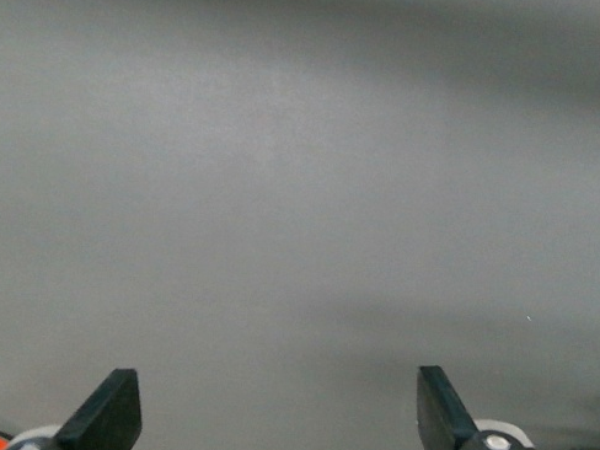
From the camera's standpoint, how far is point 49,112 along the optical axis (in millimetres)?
607

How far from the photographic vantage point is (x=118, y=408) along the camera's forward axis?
139 millimetres

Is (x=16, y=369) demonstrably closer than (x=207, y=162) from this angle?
No

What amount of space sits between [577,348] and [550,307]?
0.204ft

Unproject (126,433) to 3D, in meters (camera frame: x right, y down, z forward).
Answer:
(-0.052, 0.063, 0.145)

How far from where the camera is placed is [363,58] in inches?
22.64

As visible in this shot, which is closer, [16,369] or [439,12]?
[439,12]

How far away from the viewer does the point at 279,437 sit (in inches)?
24.43

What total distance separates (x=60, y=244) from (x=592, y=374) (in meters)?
0.69

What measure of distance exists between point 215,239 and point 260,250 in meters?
0.06

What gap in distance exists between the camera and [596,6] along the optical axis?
551 millimetres

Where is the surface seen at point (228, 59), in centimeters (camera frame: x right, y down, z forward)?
(-8.9, -20.4, 58.6)

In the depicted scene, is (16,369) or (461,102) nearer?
(461,102)

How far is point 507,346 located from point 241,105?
447 millimetres

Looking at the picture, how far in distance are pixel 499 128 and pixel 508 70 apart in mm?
70

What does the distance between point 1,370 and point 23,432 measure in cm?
8.8

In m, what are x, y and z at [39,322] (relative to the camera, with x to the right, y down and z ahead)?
(-0.342, 0.128, 0.631)

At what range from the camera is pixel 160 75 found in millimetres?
594

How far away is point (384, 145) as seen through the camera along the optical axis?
58.2 centimetres

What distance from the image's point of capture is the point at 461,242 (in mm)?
585

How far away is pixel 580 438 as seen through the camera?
593 millimetres
